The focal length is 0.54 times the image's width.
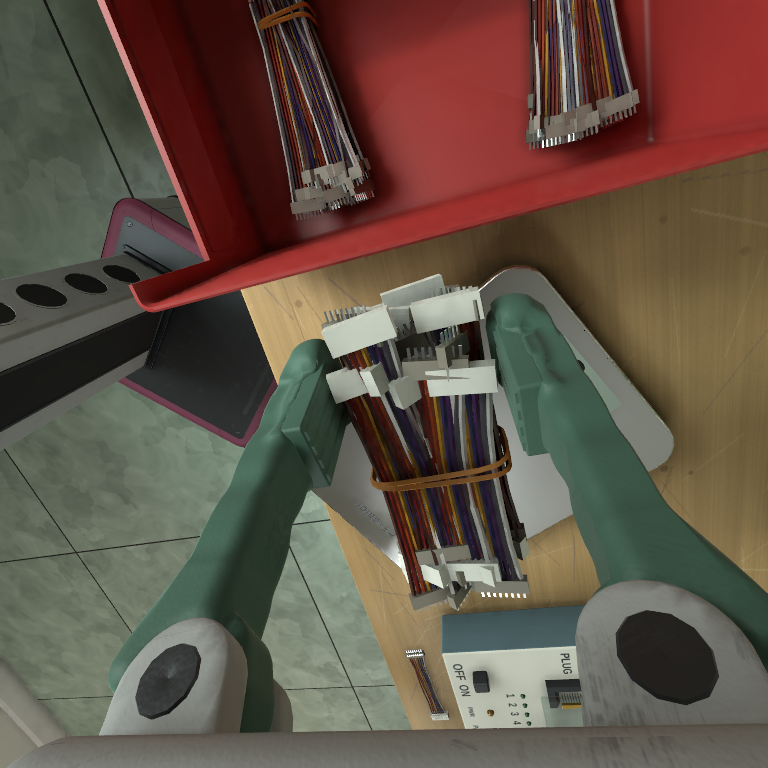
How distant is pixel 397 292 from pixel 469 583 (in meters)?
0.102

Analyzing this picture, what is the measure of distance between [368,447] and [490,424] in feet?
0.120

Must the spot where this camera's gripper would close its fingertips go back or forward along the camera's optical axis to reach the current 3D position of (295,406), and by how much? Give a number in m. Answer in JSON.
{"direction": "back", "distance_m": 0.022}

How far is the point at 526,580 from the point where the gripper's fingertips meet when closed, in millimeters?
81

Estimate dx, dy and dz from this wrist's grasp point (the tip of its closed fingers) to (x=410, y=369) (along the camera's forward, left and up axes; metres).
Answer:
(-0.017, 0.003, -0.003)

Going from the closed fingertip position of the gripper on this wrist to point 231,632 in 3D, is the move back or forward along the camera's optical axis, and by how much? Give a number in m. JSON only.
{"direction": "back", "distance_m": 0.063}

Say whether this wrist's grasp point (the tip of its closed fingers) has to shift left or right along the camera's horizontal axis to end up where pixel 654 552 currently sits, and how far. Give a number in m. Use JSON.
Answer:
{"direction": "right", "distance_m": 0.027}

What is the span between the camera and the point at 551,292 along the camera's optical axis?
248mm

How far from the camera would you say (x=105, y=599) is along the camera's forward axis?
5.353 feet

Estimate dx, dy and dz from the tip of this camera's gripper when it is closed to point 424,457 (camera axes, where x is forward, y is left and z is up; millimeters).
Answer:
(-3, -2, -29)

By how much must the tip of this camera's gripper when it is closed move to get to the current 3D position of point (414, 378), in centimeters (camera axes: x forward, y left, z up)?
(-1.6, 0.2, -0.5)

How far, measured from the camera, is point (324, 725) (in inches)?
70.72

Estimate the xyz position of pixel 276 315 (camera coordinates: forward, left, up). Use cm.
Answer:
(29.3, 7.3, 4.6)

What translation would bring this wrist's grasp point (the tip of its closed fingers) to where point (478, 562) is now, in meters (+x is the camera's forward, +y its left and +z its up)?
(0.008, -0.021, -0.066)

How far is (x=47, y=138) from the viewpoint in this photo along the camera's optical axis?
38.38 inches

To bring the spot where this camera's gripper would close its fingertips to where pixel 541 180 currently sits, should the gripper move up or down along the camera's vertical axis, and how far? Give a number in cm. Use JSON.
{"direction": "up", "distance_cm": 9.1}

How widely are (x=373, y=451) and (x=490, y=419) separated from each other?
3.6 cm

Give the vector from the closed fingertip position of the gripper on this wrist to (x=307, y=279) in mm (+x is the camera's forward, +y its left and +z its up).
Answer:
(145, 59, 60)

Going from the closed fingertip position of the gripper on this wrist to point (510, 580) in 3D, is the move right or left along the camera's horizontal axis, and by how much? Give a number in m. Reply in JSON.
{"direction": "right", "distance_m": 0.032}

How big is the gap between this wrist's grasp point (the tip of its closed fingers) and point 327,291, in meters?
0.163
